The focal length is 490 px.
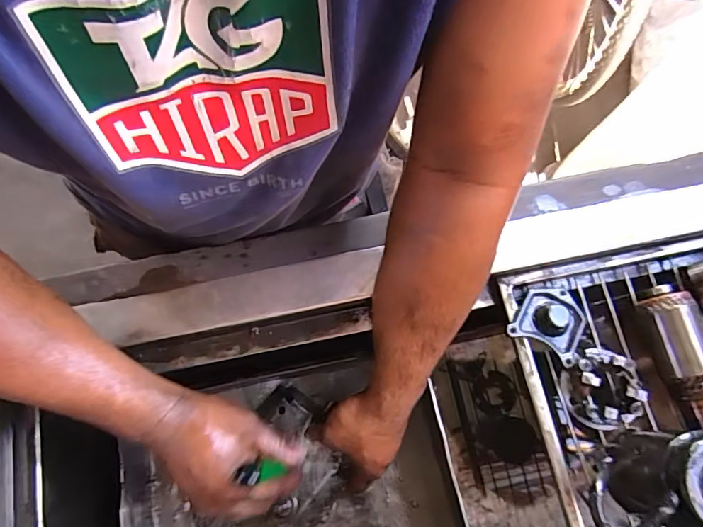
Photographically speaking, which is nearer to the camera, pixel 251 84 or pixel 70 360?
pixel 251 84

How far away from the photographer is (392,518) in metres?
0.573

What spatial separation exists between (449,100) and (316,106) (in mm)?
86

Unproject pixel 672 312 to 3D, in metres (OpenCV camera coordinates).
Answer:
(0.289, 0.044, 0.442)

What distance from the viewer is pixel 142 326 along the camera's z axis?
473 millimetres

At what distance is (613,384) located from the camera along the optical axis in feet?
1.507

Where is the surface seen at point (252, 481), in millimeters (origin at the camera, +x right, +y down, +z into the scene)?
(-78, 171, 386)

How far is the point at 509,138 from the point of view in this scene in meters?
0.317

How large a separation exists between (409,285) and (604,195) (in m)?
0.248

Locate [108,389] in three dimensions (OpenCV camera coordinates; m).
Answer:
(-0.192, 0.100, 0.388)

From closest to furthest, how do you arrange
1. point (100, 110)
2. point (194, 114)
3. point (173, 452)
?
point (100, 110) → point (194, 114) → point (173, 452)

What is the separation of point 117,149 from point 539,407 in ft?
1.337

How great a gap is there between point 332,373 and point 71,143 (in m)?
0.423

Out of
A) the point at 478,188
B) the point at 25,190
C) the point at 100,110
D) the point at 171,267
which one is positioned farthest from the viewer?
the point at 25,190

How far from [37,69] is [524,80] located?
0.253m

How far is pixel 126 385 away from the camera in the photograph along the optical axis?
0.394 m

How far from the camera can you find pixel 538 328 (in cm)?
47.3

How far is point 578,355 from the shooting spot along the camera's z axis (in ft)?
1.530

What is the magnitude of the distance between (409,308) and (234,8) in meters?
0.260

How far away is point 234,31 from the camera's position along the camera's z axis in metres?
0.250

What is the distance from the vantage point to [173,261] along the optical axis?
0.480 meters

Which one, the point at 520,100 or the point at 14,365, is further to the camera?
the point at 14,365

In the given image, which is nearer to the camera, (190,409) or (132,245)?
(190,409)
